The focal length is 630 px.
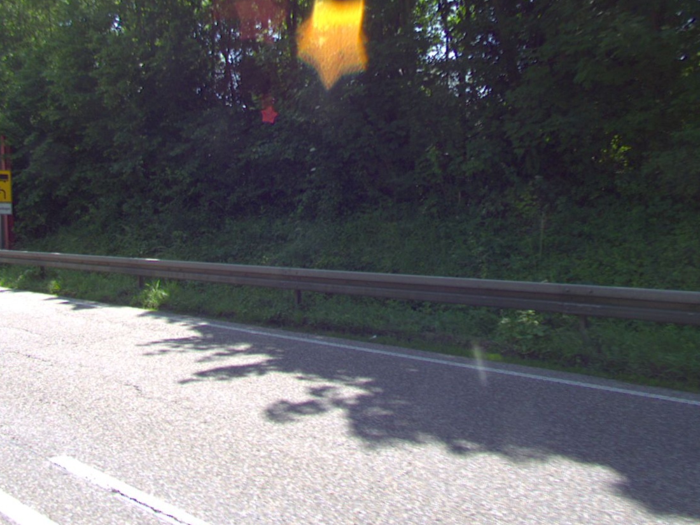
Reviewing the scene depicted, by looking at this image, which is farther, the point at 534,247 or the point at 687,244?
the point at 534,247

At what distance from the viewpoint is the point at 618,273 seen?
31.1ft

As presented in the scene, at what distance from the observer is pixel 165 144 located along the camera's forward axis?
18.1 metres

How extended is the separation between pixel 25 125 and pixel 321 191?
11.4 metres

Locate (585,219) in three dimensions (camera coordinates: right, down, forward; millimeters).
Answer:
(3905, -714, 11171)

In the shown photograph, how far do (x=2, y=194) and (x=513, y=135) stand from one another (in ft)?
44.5

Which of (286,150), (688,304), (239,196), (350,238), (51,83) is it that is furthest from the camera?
(51,83)

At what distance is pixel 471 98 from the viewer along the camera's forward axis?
510 inches

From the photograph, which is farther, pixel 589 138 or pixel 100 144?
pixel 100 144

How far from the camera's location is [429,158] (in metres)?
13.0

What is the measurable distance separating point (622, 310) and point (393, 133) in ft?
22.4

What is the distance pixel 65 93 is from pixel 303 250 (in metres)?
9.32

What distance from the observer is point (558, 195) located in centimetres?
1184

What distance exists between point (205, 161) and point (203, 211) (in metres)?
1.35

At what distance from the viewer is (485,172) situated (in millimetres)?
13643

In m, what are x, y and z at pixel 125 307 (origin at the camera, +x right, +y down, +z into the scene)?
(-3.80, 0.76, 10.45)

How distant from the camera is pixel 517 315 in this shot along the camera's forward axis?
9132 millimetres

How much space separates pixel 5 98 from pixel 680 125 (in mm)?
19333

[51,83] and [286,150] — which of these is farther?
[51,83]

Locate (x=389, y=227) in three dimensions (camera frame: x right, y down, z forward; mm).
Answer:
(763, -682, 12732)

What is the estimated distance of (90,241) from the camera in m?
17.5

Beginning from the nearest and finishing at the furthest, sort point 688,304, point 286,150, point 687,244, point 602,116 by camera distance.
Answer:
point 688,304
point 687,244
point 602,116
point 286,150

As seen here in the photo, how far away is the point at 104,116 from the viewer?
1872 centimetres
